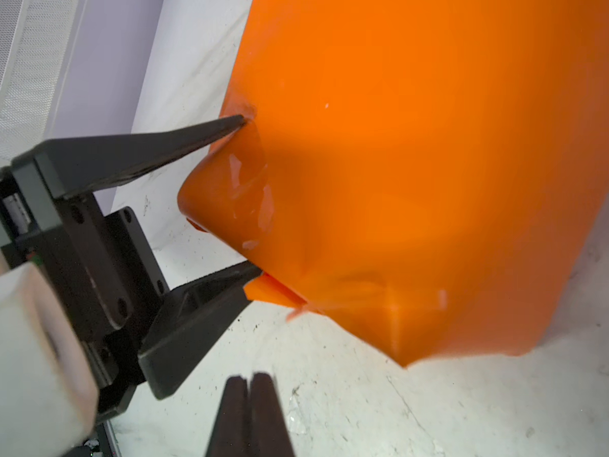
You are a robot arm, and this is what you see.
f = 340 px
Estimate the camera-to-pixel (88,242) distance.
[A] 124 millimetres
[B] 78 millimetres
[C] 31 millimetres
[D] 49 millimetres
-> A
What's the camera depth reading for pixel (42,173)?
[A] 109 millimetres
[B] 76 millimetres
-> A
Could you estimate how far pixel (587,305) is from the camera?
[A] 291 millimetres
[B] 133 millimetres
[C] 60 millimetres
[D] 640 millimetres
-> B
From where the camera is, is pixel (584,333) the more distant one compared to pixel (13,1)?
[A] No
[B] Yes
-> A
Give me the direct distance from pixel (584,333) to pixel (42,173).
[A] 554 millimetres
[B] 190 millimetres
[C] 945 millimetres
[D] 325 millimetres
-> B
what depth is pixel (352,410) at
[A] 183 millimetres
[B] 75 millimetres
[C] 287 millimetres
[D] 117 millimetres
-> A
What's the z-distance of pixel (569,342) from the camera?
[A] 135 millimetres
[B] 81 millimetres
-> A
